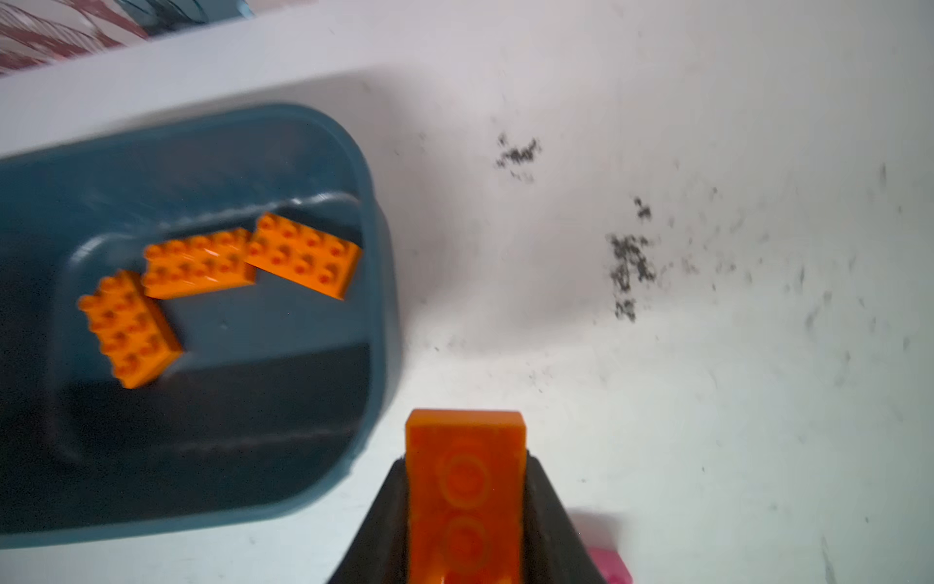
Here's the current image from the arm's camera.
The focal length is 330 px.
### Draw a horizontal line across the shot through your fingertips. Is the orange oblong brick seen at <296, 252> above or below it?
above

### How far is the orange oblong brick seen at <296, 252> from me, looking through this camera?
19.4 centimetres

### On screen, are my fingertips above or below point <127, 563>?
above

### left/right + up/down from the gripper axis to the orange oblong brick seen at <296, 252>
9.7 centimetres to the left and 1.7 centimetres up

